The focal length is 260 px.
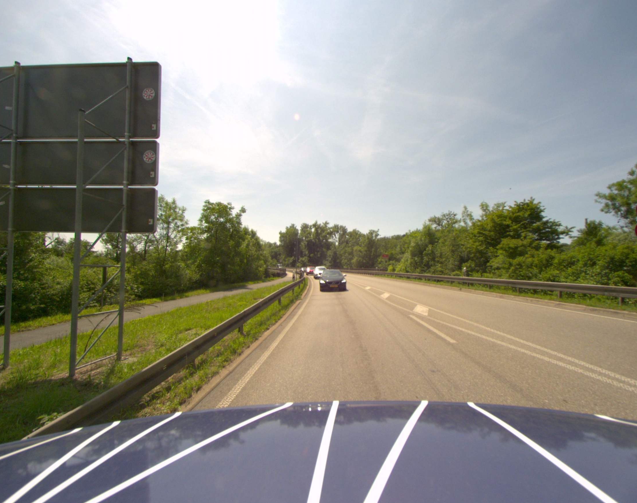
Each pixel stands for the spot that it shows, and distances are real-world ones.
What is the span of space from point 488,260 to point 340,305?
1511 cm

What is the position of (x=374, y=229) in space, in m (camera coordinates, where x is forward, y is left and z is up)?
(64.69, -14.14, 5.22)

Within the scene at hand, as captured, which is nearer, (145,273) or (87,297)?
(87,297)

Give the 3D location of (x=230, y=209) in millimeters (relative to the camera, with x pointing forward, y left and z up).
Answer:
(23630, 7486, 3511)

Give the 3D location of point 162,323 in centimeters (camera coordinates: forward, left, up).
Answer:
(821, 469, -222)

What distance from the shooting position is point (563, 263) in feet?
38.4

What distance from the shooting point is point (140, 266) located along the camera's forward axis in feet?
52.6

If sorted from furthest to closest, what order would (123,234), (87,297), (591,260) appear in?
(87,297), (591,260), (123,234)

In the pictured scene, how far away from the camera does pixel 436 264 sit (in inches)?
957

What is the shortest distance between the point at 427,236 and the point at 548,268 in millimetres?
15267

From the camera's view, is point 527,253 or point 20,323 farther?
point 527,253

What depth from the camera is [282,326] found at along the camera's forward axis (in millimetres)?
7582

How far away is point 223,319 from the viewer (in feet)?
25.6

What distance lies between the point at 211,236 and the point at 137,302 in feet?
26.4

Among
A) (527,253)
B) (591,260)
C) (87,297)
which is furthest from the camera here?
(527,253)

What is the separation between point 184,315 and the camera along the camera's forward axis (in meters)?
10.0

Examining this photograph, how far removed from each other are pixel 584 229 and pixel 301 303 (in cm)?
3969

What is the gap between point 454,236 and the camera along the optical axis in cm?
2239

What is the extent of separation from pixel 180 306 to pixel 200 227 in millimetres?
10761

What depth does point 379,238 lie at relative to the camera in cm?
6438

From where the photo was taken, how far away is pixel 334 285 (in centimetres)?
1696

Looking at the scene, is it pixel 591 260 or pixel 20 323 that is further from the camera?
pixel 591 260

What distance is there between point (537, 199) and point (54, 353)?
1023 inches
